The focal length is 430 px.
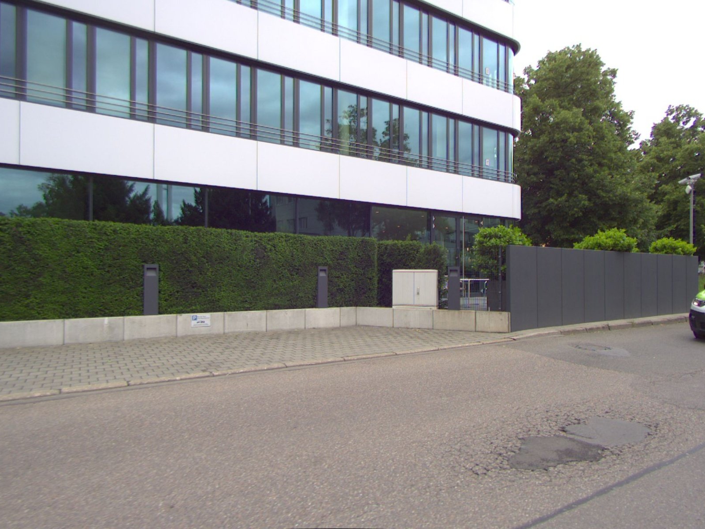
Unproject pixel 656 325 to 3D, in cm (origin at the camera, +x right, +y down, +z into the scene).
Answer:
(789, 152, 1153)

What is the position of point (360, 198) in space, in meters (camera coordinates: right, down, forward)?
(0.26, -2.09, 14.38)

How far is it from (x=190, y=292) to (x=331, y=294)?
11.4 ft

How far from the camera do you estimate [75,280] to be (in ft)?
26.1

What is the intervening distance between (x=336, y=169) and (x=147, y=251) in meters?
6.67

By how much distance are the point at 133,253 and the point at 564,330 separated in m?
9.63

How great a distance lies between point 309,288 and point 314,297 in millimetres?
257

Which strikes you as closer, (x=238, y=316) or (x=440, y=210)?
(x=238, y=316)

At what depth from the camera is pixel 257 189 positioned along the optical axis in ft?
40.4

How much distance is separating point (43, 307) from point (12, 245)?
117 cm

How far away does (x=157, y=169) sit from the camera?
421 inches

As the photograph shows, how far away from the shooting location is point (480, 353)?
7.57 m

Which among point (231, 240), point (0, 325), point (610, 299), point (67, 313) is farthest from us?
point (610, 299)

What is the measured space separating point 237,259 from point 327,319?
2706 millimetres

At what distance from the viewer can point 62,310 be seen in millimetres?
7940

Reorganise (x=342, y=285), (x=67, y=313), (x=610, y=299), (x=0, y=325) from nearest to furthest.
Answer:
(x=0, y=325) < (x=67, y=313) < (x=342, y=285) < (x=610, y=299)

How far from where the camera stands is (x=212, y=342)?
8.14 metres

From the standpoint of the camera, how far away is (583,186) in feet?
94.6

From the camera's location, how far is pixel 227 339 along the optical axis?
8.26m

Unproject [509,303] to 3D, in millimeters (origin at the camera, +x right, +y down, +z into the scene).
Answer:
(3590, 870, 10091)

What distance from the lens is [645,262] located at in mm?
13693

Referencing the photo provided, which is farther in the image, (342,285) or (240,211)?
(240,211)

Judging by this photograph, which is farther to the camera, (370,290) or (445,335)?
(370,290)
